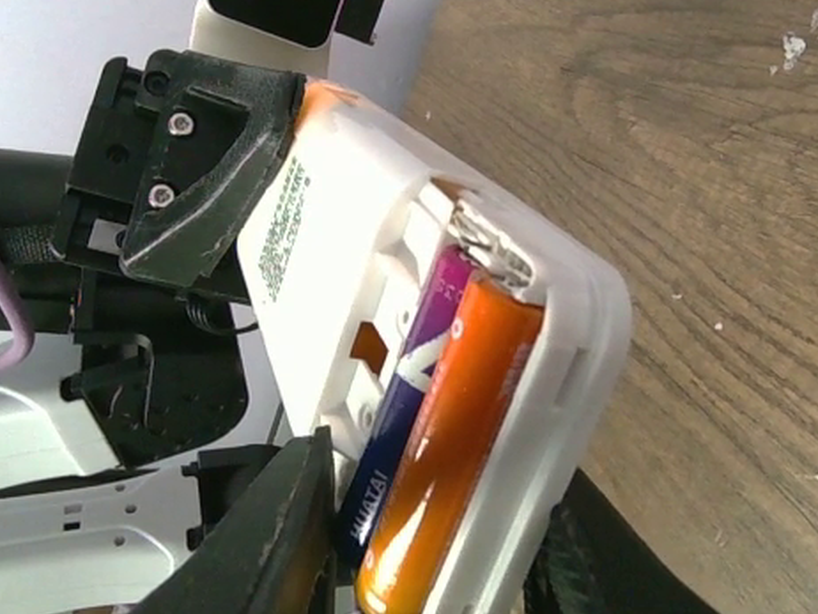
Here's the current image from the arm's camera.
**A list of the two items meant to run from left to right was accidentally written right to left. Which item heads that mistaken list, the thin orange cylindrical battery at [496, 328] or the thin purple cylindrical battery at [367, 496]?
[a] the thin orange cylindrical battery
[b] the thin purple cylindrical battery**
a

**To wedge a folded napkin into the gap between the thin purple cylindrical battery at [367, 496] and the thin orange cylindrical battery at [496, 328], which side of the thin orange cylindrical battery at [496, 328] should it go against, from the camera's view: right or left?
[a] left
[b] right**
a

